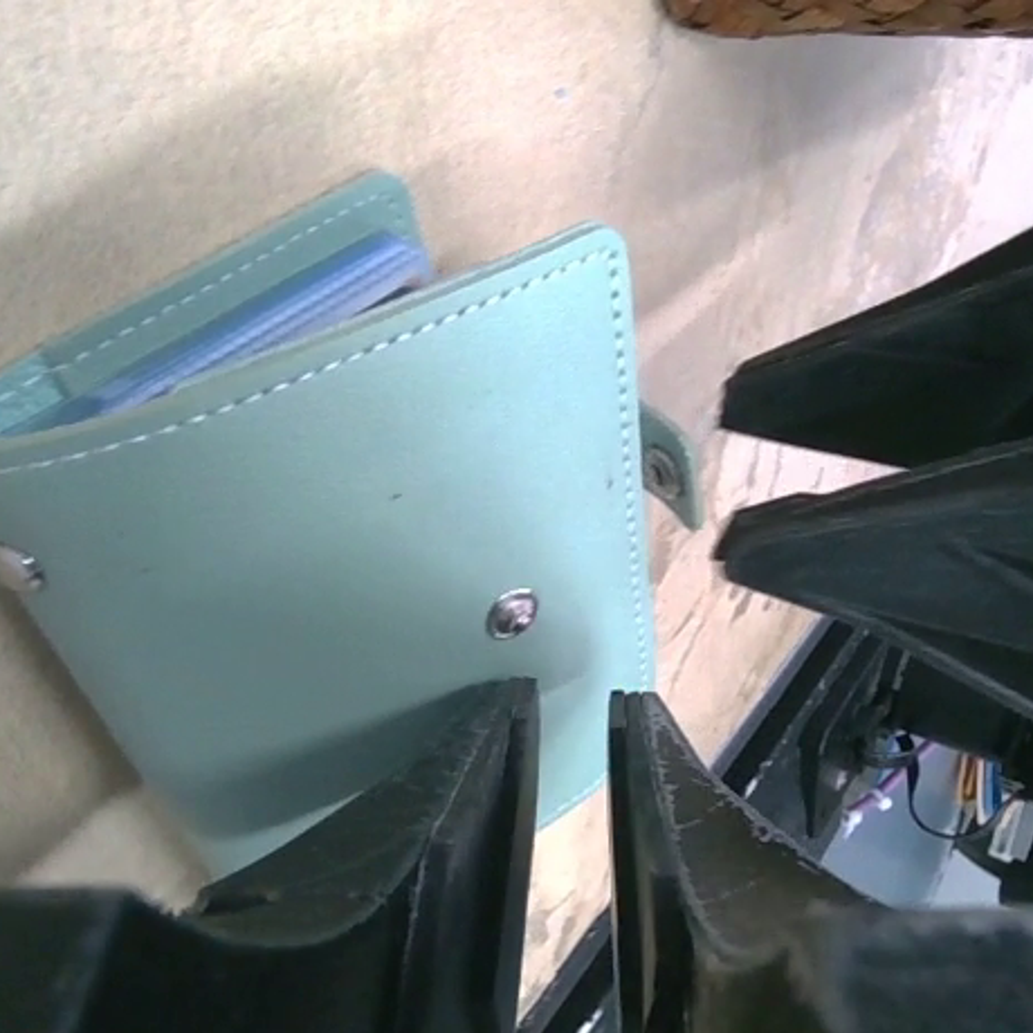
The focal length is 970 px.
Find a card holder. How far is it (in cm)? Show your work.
Location: (320, 540)
Edge pixels: (89, 695), (639, 400)
Size in pixels = sqrt((639 - 89)**2 + (695 - 400)**2) = 624 px
Real size ~ 7.9 cm
Depth = focal length * real size / size in pixels = 970 * 7.9 / 624 = 12.3 cm
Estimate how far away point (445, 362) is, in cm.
11.5
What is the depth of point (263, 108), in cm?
12.4
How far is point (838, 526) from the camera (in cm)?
15.6
